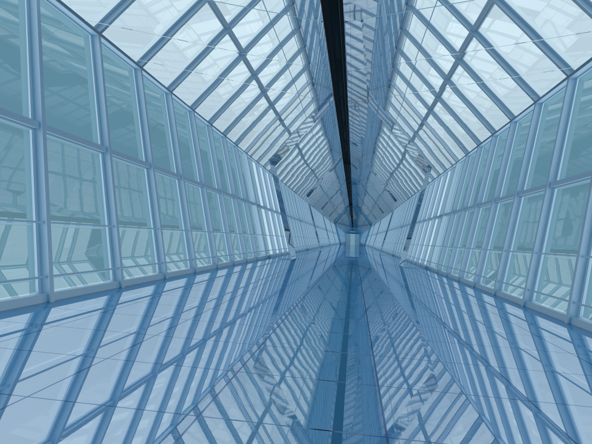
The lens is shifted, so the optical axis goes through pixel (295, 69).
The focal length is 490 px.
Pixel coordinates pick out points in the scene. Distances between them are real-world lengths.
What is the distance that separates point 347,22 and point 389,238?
36408 millimetres

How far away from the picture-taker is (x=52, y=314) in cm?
531

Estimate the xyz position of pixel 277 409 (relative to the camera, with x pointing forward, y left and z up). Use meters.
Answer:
(2.84, 0.11, -1.97)

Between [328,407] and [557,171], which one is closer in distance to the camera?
[328,407]

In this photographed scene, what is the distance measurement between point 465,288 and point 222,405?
1096 centimetres

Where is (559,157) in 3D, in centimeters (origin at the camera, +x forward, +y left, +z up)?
(977, -527, -176)

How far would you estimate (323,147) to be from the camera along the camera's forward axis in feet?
50.7

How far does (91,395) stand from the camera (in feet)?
9.42

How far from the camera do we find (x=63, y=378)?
316 cm

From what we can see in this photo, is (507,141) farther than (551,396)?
Yes

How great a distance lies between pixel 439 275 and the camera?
16.7m

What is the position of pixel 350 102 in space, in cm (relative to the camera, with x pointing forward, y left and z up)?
(983, -110, -65)

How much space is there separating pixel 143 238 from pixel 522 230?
68.3ft

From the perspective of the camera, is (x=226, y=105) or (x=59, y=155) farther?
(x=59, y=155)

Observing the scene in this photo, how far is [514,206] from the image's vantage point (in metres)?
11.4

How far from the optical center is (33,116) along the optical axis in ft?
22.7

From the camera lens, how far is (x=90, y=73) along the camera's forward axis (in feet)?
131

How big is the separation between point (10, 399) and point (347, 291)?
7834 mm

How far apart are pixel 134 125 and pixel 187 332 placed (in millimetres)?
31649

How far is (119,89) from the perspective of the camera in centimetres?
3783

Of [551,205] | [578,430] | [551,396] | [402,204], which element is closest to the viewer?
[578,430]

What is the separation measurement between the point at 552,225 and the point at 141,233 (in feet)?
74.1

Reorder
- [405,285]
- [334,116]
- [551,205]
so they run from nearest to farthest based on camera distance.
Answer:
[551,205]
[334,116]
[405,285]
